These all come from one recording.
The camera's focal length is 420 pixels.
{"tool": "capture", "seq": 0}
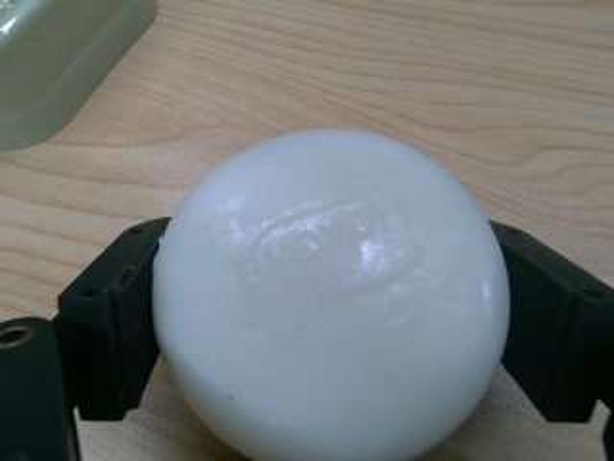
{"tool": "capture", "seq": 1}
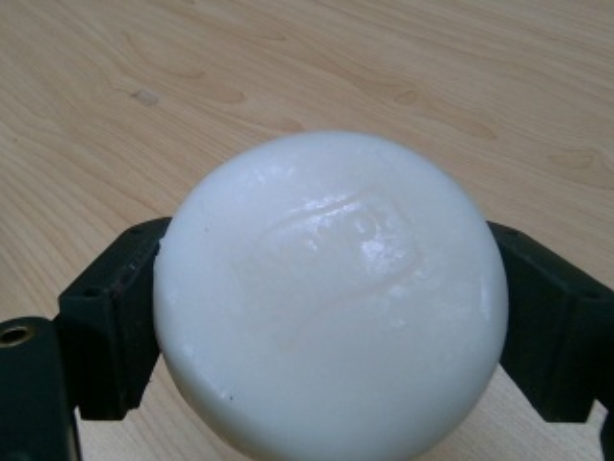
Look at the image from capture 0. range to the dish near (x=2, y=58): 0.107 m
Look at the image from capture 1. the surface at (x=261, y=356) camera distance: 0.068 m
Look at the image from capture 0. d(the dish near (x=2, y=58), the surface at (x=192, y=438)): 0.110 m
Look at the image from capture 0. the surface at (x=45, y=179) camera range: 0.124 m
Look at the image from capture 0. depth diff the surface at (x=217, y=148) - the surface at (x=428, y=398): 0.064 m
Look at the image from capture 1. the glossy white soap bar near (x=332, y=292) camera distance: 0.071 m
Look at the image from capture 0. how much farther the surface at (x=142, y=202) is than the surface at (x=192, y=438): 0.026 m
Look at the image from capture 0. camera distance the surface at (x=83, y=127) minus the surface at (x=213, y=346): 0.066 m
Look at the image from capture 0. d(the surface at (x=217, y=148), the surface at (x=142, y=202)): 0.028 m
